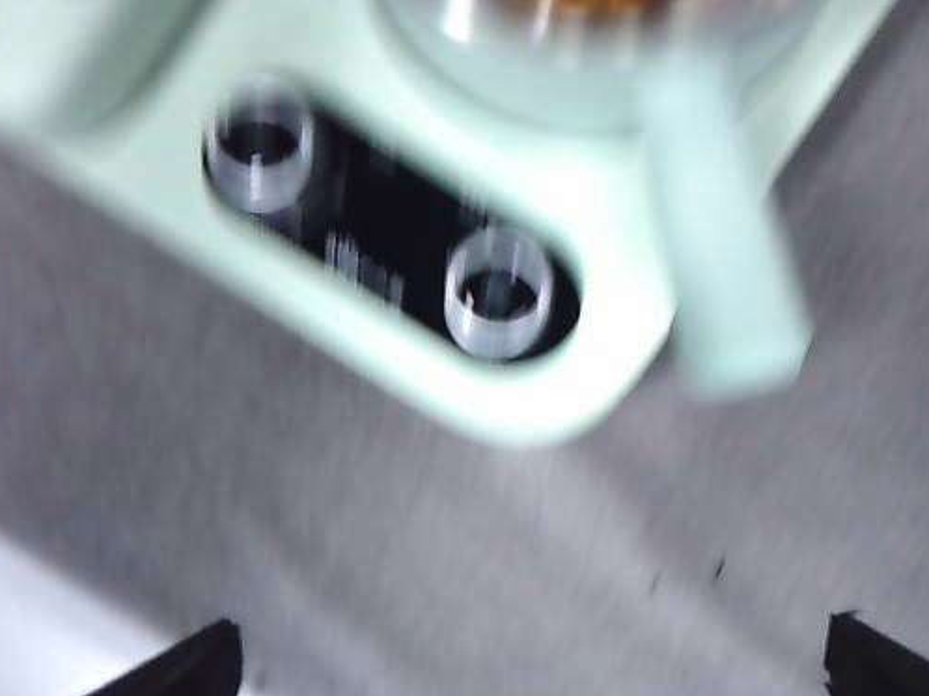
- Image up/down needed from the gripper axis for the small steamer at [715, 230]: Up.
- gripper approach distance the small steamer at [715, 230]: 10.9cm.
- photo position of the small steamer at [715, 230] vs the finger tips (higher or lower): Higher.
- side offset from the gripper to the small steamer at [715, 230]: 4.4cm right.
